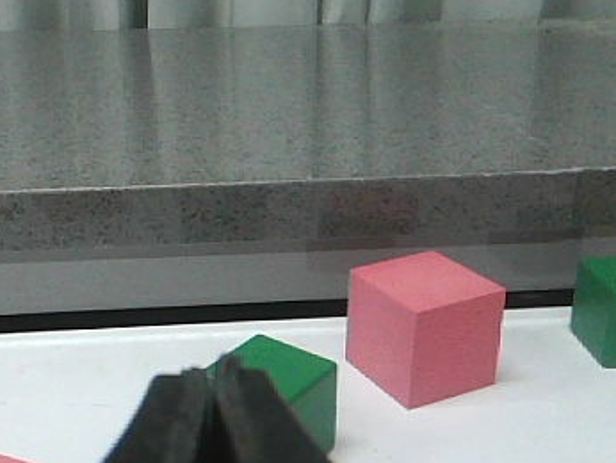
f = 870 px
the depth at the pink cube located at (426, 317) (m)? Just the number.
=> 0.451
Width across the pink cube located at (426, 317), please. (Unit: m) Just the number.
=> 0.083
